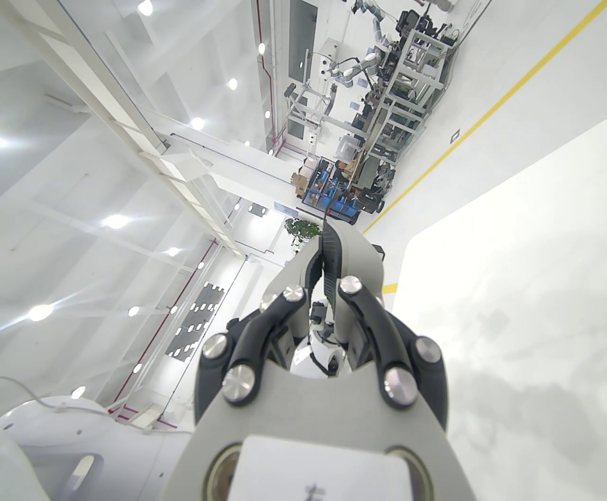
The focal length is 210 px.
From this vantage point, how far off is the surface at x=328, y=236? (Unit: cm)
about 11.2 cm
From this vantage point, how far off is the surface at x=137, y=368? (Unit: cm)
about 612.1 cm
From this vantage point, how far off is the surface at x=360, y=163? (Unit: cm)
about 407.6 cm
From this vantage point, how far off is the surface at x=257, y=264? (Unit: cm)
about 747.0 cm
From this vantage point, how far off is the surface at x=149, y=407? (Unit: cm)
about 617.5 cm
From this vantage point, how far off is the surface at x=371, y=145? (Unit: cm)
about 391.4 cm
